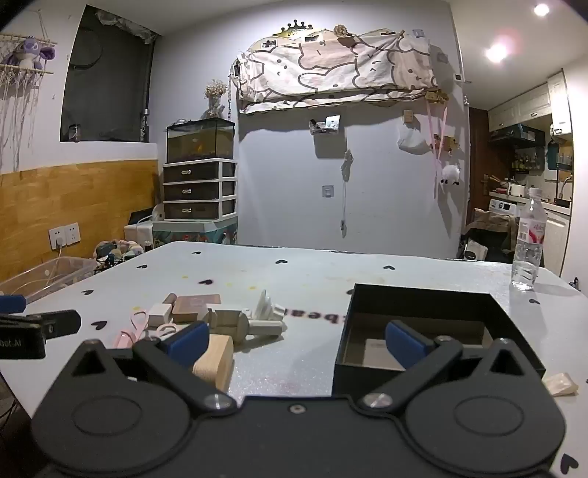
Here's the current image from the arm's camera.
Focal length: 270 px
> Tell me the distance from the camera to the open black box seen at (422, 305). No need to be exact.
34cm.
> Tell me the distance from the camera to the wooden block seen at (215, 361). No need to be exact.
24cm.
> Tell me the distance from the camera to the point at (523, 192). No need to be exact.
201cm.
> Tell me the distance from the camera to the point at (433, 66). No need to be exact.
93cm.
> Tell me the distance from the camera to the point at (247, 78). No need to be exact.
114cm.
